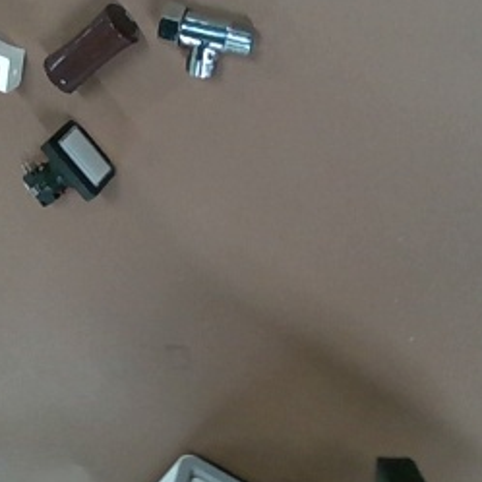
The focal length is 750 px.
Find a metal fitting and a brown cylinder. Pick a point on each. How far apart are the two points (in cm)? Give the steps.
Metal fitting: at (208, 37), depth ≈ 45.9 cm
Brown cylinder: at (113, 31), depth ≈ 46.6 cm
Offset in the image plane ≈ 5.9 cm
Depth offset = 46.6 − 45.9 = 0.7 cm
Total distance = √(offset in the image plane² + depth offset²) = √(5.9² + 0.7²) = 5.9 cm
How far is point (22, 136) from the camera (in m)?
0.545
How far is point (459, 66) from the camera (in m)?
0.451
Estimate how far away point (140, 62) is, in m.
0.497
